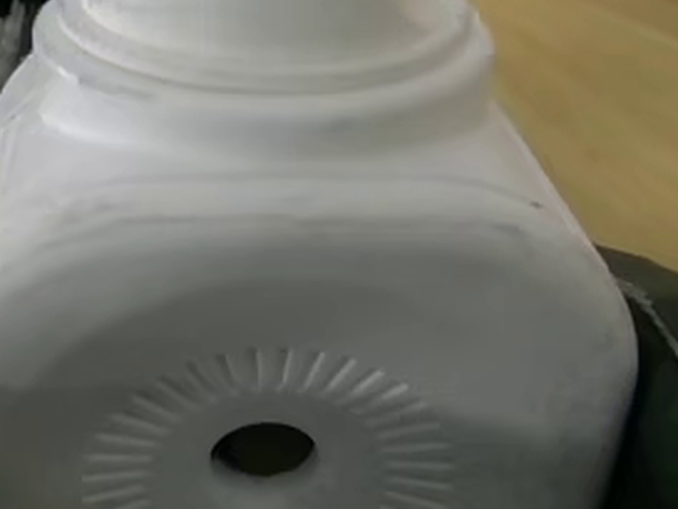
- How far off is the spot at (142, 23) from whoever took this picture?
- The spot at (142, 23) sits about 2.8in away.
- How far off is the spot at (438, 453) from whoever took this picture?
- The spot at (438, 453) sits about 3.2in away.
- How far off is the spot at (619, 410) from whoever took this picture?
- The spot at (619, 410) sits about 3.1in away.
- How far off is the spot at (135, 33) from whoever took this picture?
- The spot at (135, 33) sits about 2.8in away.
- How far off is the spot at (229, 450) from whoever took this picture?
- The spot at (229, 450) sits about 3.2in away.
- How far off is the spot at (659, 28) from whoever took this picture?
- The spot at (659, 28) sits about 16.1in away.
